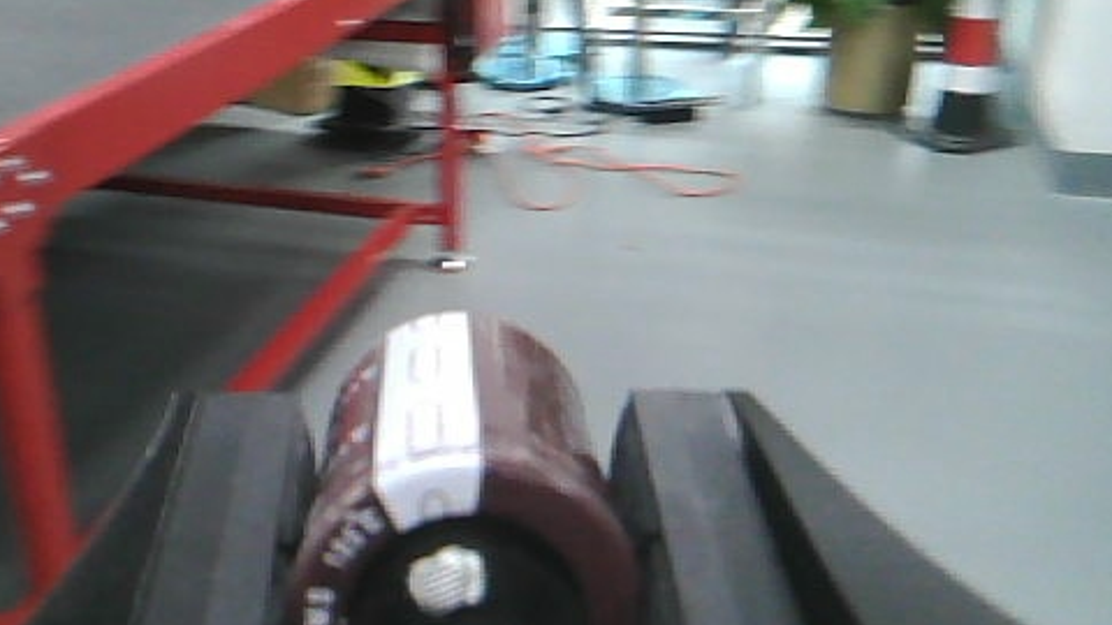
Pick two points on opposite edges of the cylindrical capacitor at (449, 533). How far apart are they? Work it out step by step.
Physical size ≈ 2.8 cm
Edge pixels: (302, 533), (628, 533)
Size in pixels = 628 − 302 = 326 px
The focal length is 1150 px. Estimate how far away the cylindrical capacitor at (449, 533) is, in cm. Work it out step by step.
Distance from the camera = focal length × physical size ÷ size in pixels = 1150 × 2.8 ÷ 326 = 9.9 cm
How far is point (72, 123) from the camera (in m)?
1.133
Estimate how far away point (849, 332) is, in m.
2.222
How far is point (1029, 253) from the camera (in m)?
2.572
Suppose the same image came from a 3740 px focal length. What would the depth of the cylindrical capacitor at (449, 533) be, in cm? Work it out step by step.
Distance from the camera = focal length × physical size ÷ size in pixels = 3740 × 2.8 ÷ 326 = 32.1 cm
